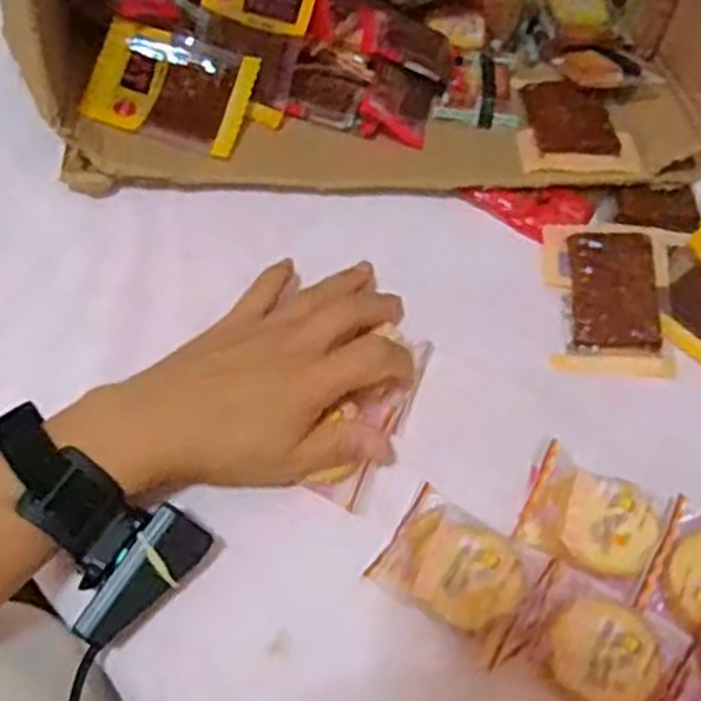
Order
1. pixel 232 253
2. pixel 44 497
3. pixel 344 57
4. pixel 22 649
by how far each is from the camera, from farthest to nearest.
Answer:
pixel 344 57, pixel 232 253, pixel 22 649, pixel 44 497

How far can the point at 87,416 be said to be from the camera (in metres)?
0.374

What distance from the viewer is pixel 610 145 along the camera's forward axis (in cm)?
54.2

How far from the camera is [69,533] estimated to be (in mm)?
363

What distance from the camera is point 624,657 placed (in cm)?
40.5

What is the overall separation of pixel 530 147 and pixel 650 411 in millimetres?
176

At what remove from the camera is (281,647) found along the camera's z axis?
39.6 centimetres

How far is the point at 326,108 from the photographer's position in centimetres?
54.5

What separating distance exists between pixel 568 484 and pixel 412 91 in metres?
0.261

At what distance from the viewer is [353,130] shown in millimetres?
542

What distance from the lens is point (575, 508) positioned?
44.0 centimetres

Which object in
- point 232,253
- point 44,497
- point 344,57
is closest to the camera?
point 44,497

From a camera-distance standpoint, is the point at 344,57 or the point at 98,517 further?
the point at 344,57

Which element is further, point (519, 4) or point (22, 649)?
point (519, 4)

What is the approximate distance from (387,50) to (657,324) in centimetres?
22.6

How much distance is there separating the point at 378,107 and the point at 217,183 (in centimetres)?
11.0

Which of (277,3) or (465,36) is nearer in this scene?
(277,3)

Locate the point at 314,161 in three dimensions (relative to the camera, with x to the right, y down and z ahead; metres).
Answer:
(-0.023, -0.114, 0.533)

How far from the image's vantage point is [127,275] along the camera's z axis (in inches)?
19.04

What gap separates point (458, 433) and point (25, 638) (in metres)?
0.238

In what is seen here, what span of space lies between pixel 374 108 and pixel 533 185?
0.106 meters

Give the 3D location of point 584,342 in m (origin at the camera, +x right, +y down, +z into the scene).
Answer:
(0.127, -0.004, 0.502)

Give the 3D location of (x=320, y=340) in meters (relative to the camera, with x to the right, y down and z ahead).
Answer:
(-0.016, -0.005, 0.430)
